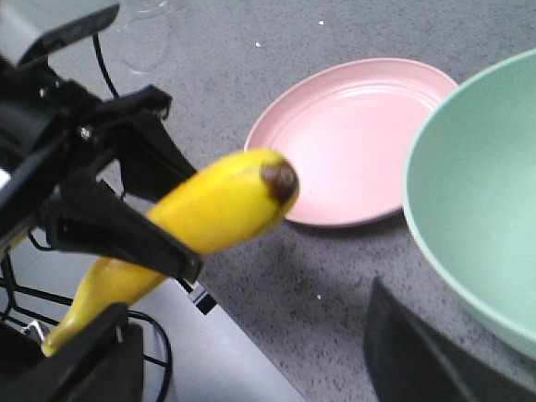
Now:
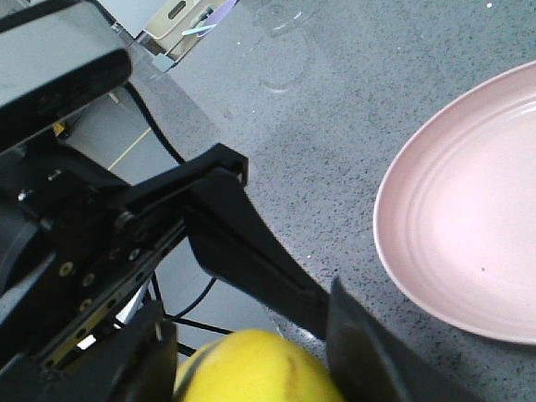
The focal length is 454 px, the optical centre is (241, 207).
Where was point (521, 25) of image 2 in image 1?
[341, 40]
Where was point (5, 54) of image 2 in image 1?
out of view
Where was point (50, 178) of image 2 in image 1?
[57, 83]
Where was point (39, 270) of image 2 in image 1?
[54, 142]
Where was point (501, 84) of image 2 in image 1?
[326, 77]
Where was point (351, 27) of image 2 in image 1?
[219, 21]
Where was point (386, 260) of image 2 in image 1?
hidden
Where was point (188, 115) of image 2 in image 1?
hidden
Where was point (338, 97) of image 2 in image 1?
[210, 76]
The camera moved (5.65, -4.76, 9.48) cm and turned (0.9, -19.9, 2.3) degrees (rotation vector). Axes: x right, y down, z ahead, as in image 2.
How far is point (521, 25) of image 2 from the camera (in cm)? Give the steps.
In image 1: (341, 40)
Lens distortion: small
Corrected for the turn = (341, 40) rotated by (-0.9, 19.9, -2.3) degrees = (519, 16)
Parallax in y = 16 - 25 = -9 px, too small to triangulate
Depth by eye ≈ 37.5 cm
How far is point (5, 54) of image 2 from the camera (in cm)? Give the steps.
In image 1: out of view, so can't triangulate
Depth by eye ≈ 13.3 cm
